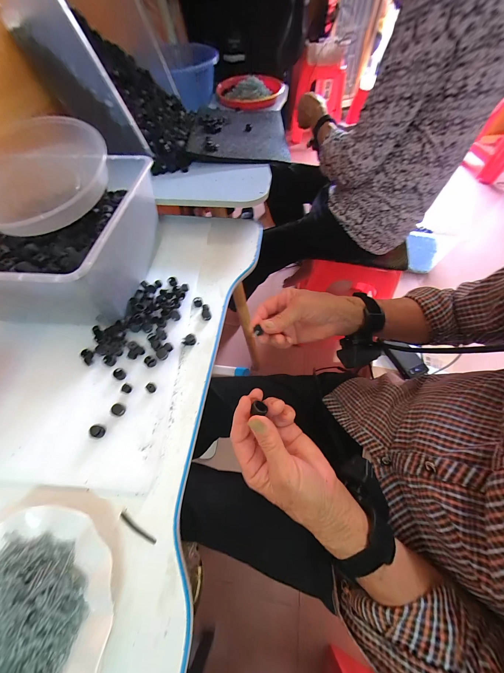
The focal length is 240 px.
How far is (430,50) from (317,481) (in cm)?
68.1

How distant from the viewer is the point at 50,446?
0.317 metres

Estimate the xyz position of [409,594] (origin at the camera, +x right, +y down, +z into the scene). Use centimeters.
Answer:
(14.3, 23.4, 21.8)

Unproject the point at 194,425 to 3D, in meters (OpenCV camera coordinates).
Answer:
(-0.081, 0.125, 0.339)

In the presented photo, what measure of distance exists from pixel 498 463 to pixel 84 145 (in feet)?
2.219

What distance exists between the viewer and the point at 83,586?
245 millimetres

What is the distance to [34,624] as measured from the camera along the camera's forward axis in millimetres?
219

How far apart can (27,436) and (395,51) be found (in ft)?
2.756

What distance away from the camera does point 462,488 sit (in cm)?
23.2

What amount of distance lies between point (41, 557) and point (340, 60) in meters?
2.563

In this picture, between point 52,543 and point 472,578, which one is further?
point 52,543

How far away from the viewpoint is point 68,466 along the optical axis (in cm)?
30.5

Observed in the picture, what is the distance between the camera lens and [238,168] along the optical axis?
1.869 feet

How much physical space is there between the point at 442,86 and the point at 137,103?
63.7cm

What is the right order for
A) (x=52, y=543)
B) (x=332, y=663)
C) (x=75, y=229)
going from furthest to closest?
(x=332, y=663)
(x=75, y=229)
(x=52, y=543)

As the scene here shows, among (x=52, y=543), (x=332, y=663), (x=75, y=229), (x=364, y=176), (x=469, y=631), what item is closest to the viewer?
(x=469, y=631)

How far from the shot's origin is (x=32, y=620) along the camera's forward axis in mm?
220

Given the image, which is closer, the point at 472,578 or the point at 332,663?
the point at 472,578

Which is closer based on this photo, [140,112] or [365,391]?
[365,391]

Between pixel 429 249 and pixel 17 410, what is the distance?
168.0cm

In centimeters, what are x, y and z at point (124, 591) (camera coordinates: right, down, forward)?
(-13.1, 26.2, 24.7)

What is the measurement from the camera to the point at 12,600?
0.225m

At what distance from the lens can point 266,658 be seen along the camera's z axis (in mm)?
687
